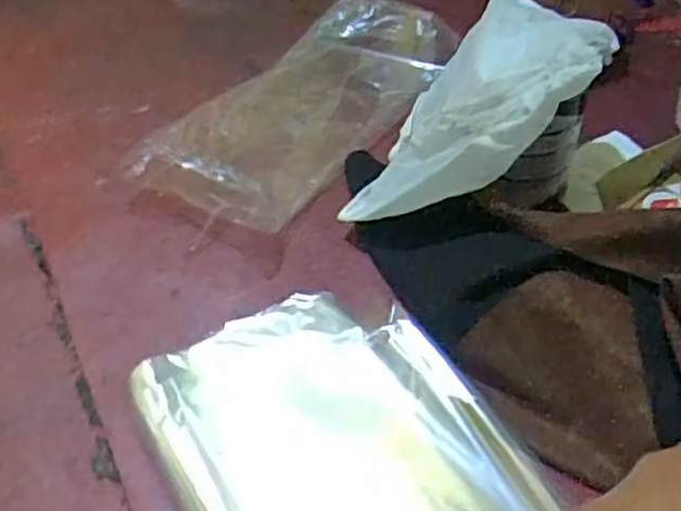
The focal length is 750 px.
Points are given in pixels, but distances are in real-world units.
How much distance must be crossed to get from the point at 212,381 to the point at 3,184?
38.9 cm

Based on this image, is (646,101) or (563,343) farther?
(646,101)

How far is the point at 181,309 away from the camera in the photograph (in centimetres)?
67.5

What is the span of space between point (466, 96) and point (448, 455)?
0.301 m

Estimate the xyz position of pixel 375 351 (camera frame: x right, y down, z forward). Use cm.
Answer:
(2.9, 8.0, 62.4)

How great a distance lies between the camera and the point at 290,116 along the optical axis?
33.56 inches

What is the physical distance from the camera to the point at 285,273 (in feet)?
2.322

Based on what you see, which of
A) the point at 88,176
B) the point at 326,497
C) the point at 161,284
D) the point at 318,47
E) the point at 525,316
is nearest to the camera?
the point at 326,497

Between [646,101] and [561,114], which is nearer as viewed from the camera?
[561,114]

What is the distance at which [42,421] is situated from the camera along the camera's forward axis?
0.618 metres

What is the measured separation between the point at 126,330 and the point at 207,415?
131 mm

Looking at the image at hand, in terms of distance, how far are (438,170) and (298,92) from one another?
288 millimetres

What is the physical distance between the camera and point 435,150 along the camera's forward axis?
64.9 centimetres

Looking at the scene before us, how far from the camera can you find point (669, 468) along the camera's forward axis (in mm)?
323

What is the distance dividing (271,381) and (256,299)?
4.24 inches

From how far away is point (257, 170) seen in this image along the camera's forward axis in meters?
0.794

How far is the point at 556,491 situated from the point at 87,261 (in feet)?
1.534

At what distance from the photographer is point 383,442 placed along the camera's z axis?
571 millimetres

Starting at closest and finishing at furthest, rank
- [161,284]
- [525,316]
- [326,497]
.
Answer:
[326,497] → [525,316] → [161,284]

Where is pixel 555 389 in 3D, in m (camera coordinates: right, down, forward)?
(0.171, 0.106, 0.590)

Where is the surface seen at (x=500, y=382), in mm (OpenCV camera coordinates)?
(131, 104, 610)

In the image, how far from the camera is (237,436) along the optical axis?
22.08 inches

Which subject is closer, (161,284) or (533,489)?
(533,489)
